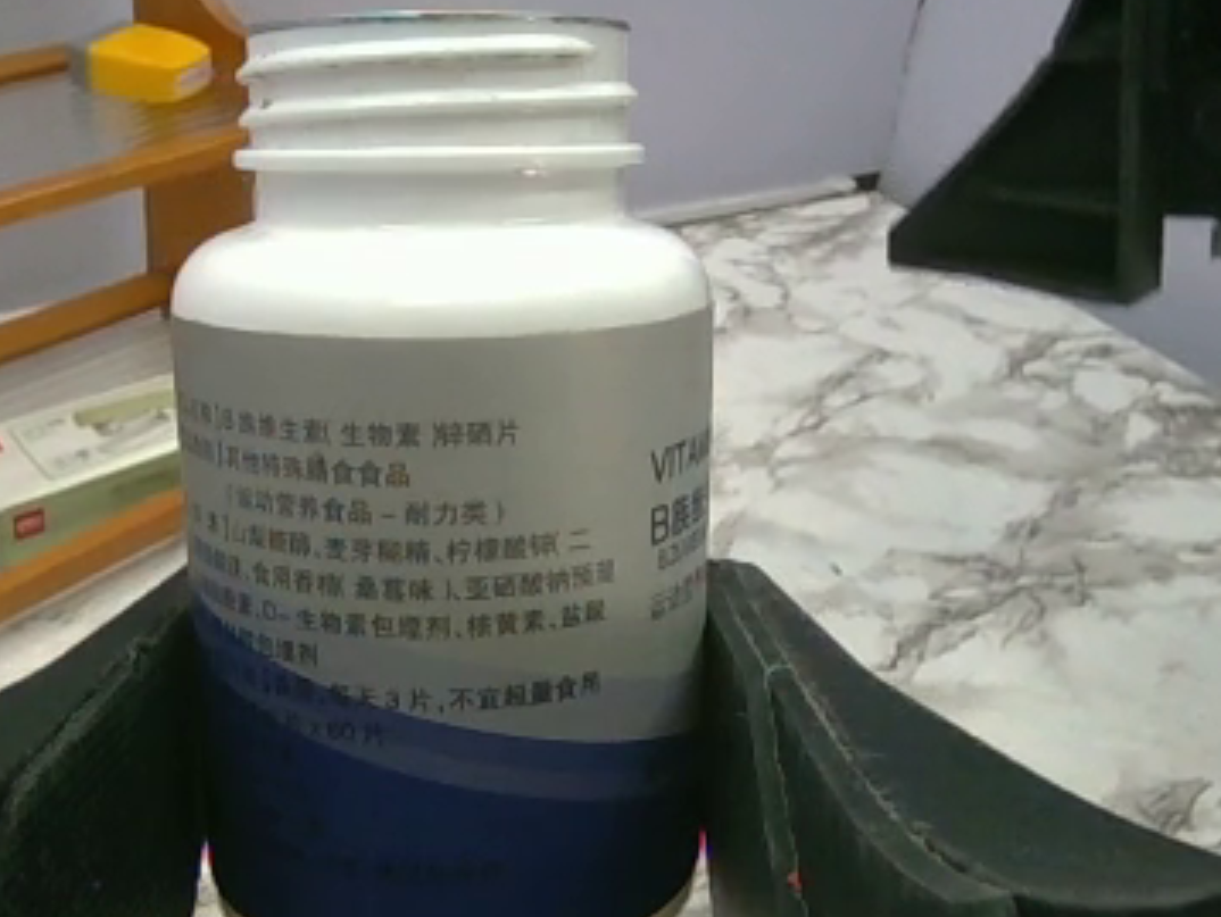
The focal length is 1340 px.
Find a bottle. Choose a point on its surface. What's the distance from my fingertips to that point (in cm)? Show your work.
Where the fingertips would meet: at (462, 593), depth: about 14.9 cm
Bottle: at (441, 366), depth: about 10.4 cm
Ahead = object depth - fingertip depth = 10.4 - 14.9 = -4.5 cm
Right of the fingertips: about 0.1 cm
Down from the fingertips: about -2.3 cm
Total distance = sqrt(ahead^2 + right^2 + down^2) = sqrt((-4.5)^2 + 0.1^2 + (-2.3)^2) = 5.1 cm
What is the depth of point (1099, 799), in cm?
50.8
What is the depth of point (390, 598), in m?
0.108
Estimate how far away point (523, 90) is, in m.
0.109
